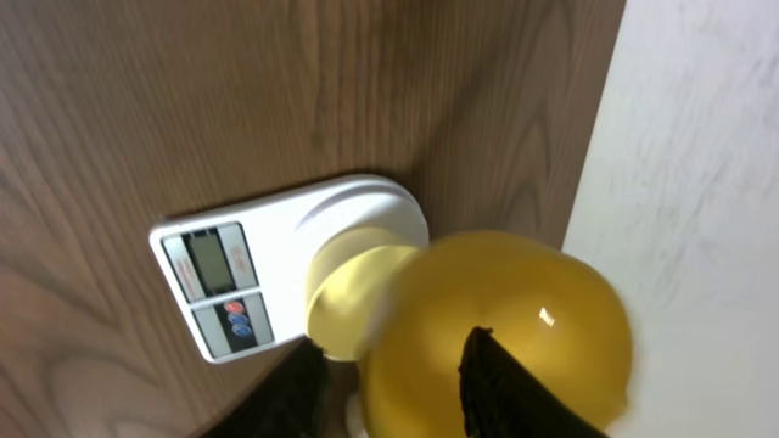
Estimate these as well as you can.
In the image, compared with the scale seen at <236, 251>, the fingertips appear lower.
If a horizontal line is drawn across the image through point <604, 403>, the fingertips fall above it.
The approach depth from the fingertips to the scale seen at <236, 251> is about 19.0 centimeters.
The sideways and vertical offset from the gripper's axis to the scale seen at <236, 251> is 11.9 centimeters left and 8.3 centimeters down.
